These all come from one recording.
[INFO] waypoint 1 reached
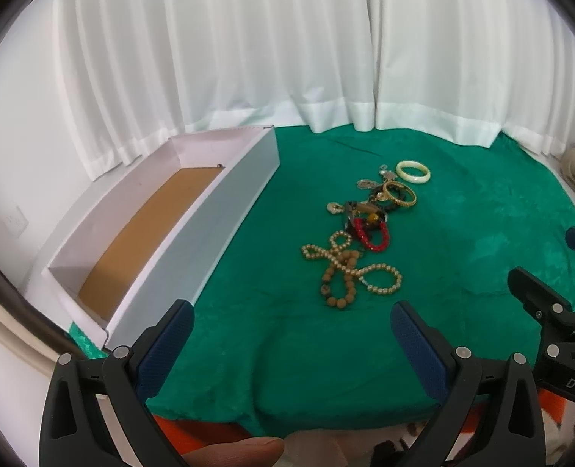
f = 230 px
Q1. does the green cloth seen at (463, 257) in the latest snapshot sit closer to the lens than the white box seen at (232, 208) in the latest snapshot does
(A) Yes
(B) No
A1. A

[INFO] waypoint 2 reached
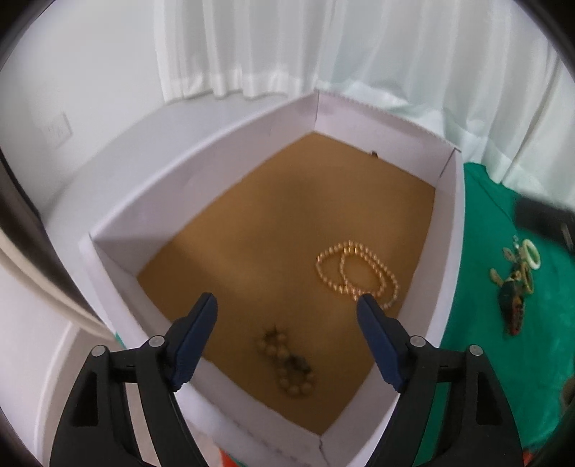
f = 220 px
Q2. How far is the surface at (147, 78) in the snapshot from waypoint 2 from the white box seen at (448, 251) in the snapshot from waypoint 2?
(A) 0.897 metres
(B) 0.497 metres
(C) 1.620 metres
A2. A

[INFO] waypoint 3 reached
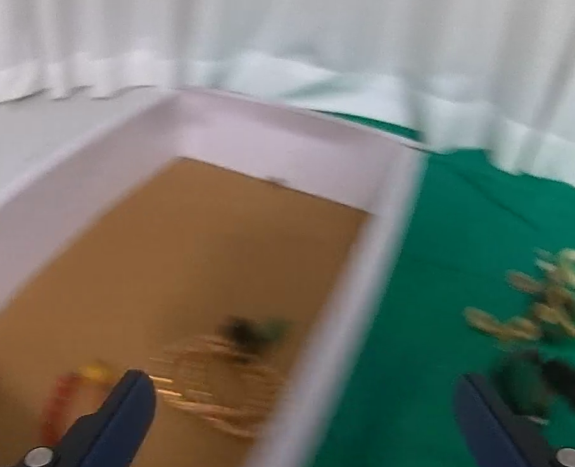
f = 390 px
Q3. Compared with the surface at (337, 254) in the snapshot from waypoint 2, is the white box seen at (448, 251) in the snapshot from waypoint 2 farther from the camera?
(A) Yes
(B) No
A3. B

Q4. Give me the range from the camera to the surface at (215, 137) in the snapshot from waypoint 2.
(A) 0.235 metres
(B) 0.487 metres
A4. A

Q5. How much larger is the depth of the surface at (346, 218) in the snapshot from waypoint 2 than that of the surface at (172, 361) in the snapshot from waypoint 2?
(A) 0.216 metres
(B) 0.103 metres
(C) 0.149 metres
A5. A

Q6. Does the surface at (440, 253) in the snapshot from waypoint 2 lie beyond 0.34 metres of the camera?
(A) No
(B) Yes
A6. A

